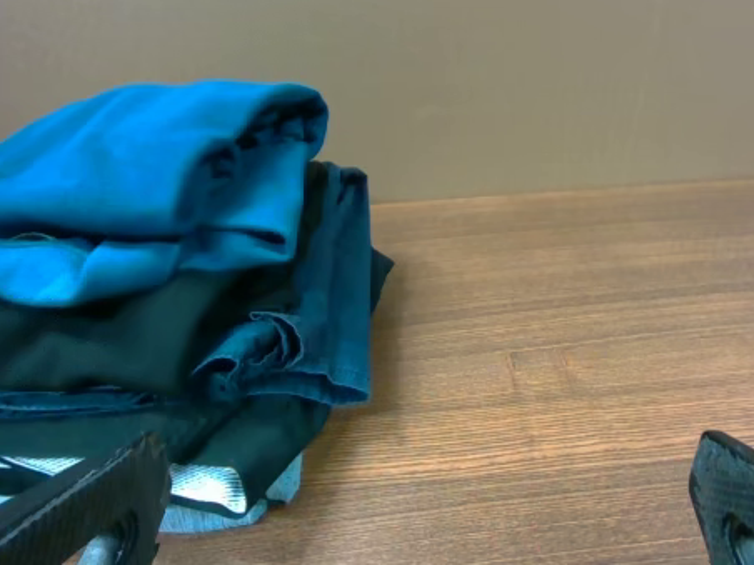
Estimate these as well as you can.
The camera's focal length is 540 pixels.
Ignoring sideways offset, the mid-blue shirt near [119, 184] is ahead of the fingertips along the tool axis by 20 cm.
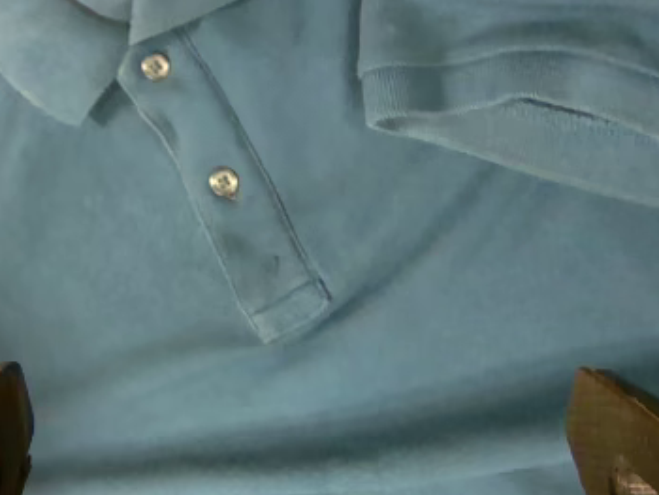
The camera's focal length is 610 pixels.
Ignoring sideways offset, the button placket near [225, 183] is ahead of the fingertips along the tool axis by 17 cm.
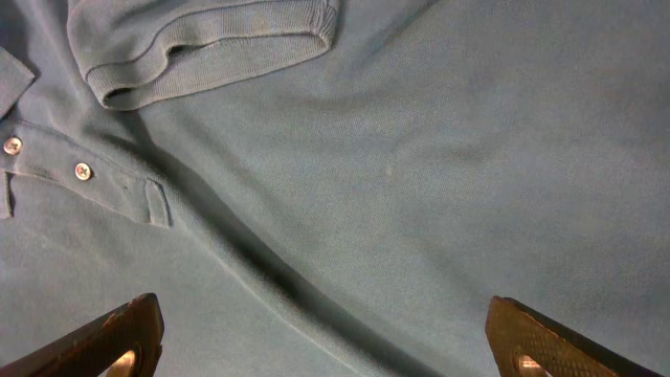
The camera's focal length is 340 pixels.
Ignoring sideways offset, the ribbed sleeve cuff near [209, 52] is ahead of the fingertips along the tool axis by 16 cm.
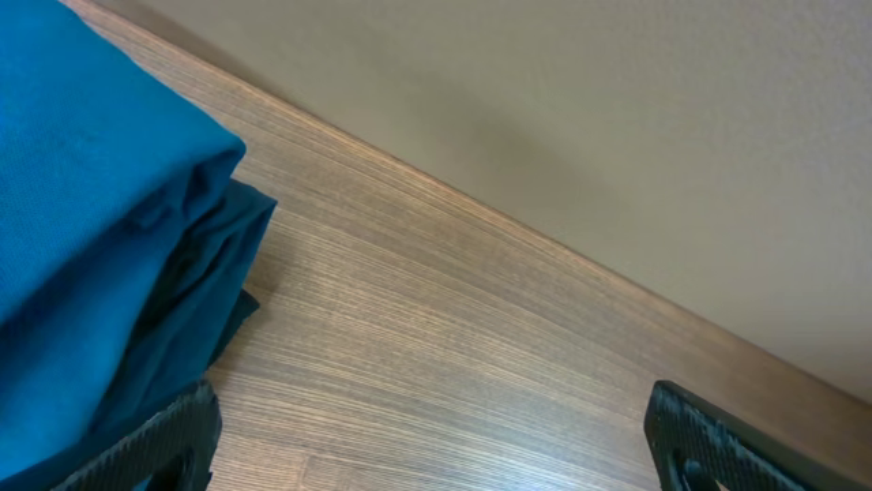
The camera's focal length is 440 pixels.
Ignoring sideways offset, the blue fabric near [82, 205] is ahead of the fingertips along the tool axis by 9 cm.
